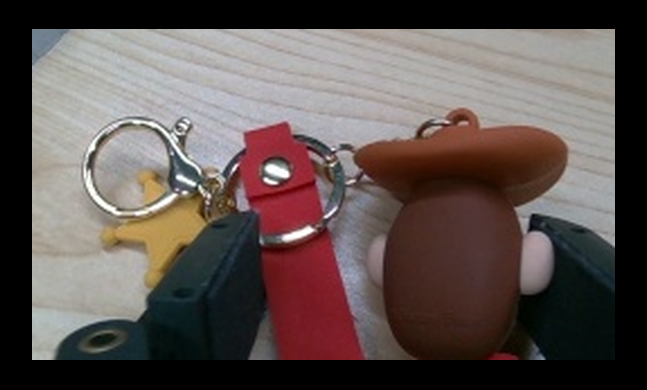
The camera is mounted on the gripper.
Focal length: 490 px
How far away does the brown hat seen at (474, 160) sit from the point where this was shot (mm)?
85 mm
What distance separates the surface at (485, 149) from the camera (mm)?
84 mm
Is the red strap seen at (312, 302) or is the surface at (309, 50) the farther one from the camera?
The surface at (309, 50)
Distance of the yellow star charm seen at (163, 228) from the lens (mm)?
112 mm
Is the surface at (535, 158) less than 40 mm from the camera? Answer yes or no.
No
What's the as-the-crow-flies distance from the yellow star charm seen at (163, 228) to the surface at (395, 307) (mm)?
56 mm
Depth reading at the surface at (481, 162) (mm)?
85 mm
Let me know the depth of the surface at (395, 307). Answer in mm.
88 mm
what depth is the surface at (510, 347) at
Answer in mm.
101 mm
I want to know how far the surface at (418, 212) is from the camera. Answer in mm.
91 mm
